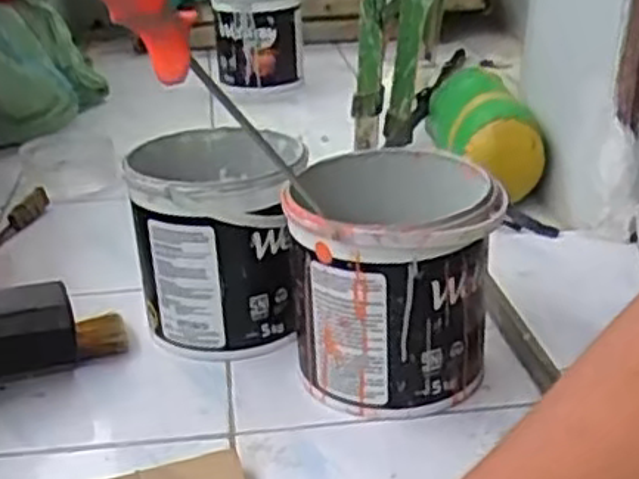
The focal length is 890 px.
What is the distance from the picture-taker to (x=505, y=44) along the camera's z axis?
7.862 feet

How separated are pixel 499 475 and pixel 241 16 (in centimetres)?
168.4

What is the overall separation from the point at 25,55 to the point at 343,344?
3.418 feet

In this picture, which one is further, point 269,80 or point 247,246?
point 269,80

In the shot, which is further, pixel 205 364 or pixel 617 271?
pixel 617 271

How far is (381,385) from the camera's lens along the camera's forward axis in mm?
758

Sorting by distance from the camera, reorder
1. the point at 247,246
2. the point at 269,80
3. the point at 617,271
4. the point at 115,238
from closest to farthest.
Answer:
the point at 247,246 < the point at 617,271 < the point at 115,238 < the point at 269,80

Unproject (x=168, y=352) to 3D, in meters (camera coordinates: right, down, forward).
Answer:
(-0.151, 0.115, 0.886)

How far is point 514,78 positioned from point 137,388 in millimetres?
1473

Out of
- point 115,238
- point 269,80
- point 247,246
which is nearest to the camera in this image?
point 247,246

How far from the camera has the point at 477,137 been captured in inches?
47.26

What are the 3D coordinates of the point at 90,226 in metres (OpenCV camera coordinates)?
(-0.319, -0.016, 1.251)

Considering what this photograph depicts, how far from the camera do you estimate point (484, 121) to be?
121.8 cm

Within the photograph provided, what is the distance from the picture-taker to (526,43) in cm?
242.3

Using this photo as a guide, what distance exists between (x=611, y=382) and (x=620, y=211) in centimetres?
83.7

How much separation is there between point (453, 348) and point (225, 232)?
0.774 ft

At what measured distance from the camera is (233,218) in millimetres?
828

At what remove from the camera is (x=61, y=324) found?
0.832 metres

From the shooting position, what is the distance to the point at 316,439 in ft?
2.467

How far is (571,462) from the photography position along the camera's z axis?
24.2cm

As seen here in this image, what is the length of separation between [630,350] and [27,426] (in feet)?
2.103

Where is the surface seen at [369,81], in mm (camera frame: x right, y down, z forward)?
(80, -249, 1472)
